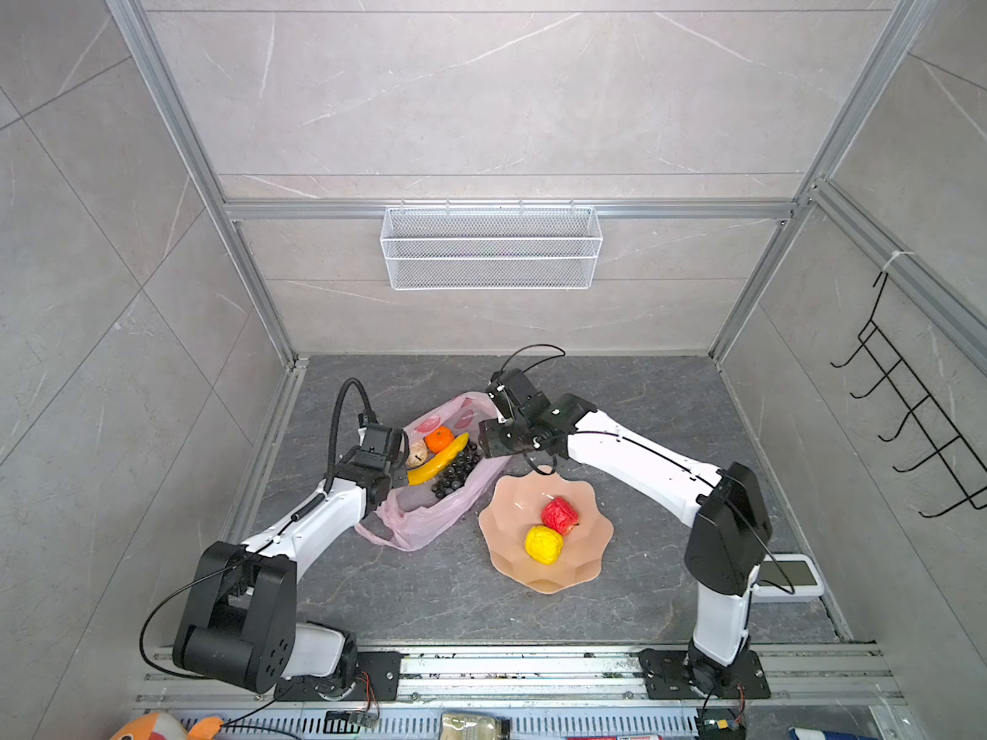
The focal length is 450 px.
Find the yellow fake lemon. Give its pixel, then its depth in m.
(541, 541), 0.838 m
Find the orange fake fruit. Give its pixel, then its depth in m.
(438, 438), 1.001 m
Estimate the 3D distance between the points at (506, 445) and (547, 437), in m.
0.16
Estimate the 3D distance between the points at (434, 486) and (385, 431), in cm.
29.8
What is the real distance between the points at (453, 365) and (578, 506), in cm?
51.0
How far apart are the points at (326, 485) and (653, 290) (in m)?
0.89
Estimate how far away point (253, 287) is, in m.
1.06
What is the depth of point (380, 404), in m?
1.13
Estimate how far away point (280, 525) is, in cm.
51.1
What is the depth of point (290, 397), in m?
1.17
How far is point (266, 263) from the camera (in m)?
1.06
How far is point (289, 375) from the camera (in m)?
1.26
